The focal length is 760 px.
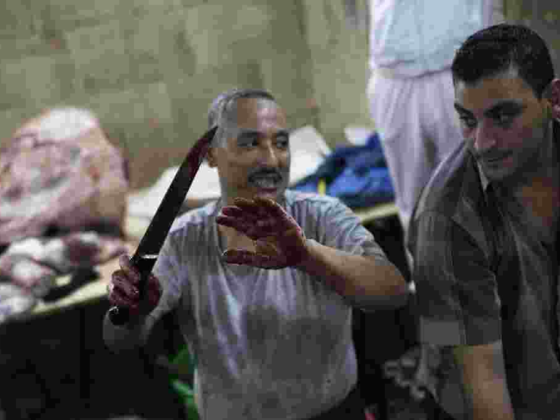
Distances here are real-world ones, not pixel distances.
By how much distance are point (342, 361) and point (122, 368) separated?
6.74 ft

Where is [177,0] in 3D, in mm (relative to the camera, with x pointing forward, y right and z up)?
(2966, -400, 817)

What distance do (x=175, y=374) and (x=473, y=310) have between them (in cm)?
142

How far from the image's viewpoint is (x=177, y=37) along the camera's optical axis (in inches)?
124

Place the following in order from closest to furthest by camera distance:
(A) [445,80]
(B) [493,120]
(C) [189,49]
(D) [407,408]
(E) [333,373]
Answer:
1. (B) [493,120]
2. (E) [333,373]
3. (A) [445,80]
4. (D) [407,408]
5. (C) [189,49]

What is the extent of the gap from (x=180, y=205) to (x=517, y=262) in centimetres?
59

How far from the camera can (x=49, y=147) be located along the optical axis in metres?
2.93

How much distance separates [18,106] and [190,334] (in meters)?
2.12

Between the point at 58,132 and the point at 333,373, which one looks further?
the point at 58,132

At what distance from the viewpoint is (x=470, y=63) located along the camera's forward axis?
47.7 inches

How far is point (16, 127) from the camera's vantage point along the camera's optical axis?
3.23m

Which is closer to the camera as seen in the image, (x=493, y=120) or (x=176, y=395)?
(x=493, y=120)

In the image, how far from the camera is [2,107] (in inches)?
127

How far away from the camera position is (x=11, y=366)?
10.7 ft

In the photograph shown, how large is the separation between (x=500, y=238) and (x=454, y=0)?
32.2 inches

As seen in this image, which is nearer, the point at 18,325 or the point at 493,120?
the point at 493,120

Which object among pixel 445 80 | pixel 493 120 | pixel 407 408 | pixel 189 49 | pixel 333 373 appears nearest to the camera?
pixel 493 120

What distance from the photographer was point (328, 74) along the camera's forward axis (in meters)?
2.02

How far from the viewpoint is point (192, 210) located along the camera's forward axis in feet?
5.09

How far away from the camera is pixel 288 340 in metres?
1.38

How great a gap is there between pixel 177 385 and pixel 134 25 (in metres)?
1.50

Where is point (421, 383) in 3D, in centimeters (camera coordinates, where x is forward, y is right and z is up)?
(253, 47, -57)

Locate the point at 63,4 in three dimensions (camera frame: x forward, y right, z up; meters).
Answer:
(3.07, -0.88, 0.83)
